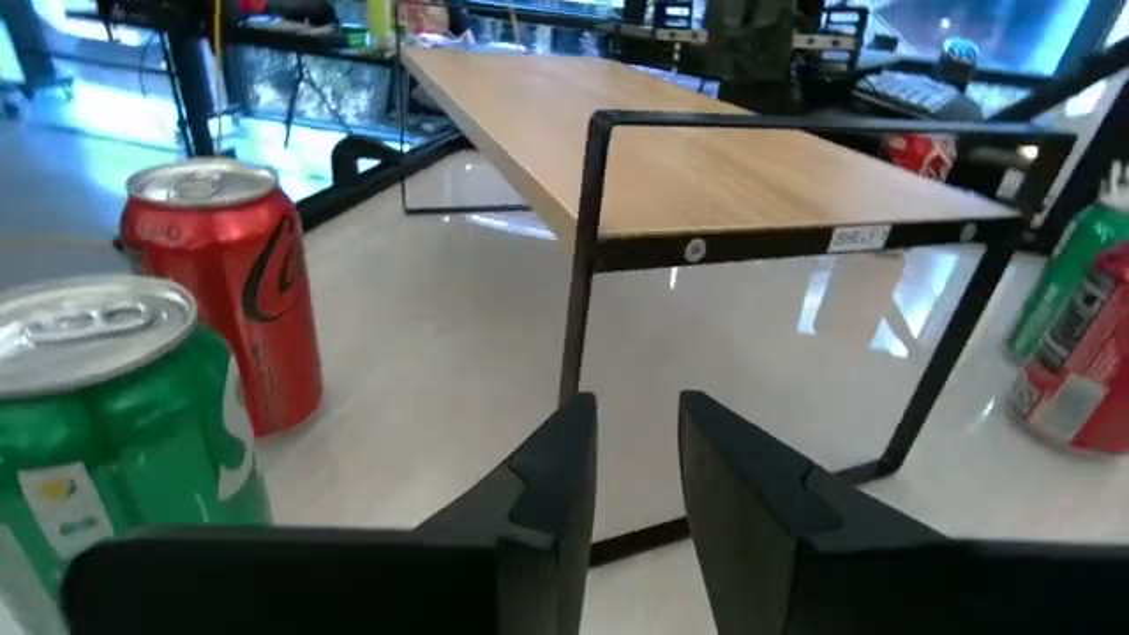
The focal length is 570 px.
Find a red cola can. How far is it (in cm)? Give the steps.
Pixel: (923, 152)
Endpoints: (889, 154), (955, 158)
Size in the image = √((955 − 889)² + (158 − 154)²) = 66 px
Physical size ≈ 6.1 cm
Distance from the camera = focal length × physical size / size in the image = 570 × 6.1 / 66 = 52.7 cm
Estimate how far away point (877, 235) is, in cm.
20.4
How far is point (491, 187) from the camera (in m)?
0.625
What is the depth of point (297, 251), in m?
0.250
